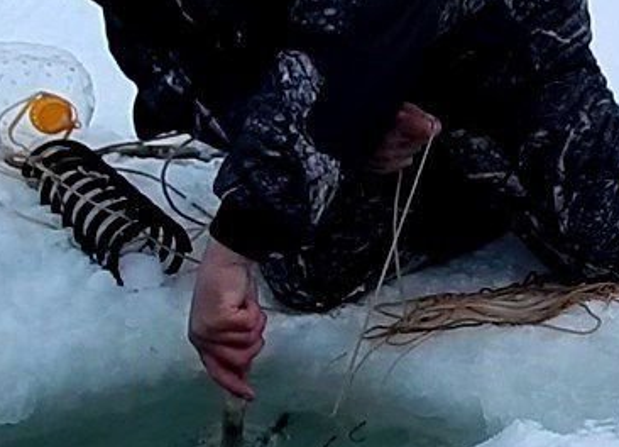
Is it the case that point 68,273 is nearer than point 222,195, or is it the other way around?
point 222,195

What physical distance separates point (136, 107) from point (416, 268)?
52 cm

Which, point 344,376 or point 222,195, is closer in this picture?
point 222,195

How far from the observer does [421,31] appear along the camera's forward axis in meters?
1.55

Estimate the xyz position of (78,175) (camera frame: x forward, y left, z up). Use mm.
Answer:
(2129, 381, 80)

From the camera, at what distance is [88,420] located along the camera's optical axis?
1.89m

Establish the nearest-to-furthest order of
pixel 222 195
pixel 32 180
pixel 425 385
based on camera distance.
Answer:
pixel 222 195
pixel 425 385
pixel 32 180

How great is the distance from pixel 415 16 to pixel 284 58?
0.17m

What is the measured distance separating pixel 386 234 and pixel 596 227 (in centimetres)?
32

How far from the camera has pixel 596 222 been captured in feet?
6.13

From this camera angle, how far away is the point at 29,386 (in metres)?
1.87

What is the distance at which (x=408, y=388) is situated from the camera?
1.81 meters

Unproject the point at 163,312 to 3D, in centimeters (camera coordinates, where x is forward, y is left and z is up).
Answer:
(195, 22, -13)

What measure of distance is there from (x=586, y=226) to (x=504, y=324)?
19 centimetres

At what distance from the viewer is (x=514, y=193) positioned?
1.95 meters

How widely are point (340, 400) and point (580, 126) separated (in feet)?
1.75

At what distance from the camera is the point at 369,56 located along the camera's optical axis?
4.93ft

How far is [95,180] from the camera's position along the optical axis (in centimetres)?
211

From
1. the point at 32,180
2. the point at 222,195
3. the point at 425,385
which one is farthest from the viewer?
the point at 32,180

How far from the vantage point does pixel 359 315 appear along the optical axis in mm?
1941

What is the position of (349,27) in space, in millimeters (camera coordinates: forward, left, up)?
(1488, -46, 228)

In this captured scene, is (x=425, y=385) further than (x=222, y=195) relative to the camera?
Yes

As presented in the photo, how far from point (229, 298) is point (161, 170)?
958 millimetres
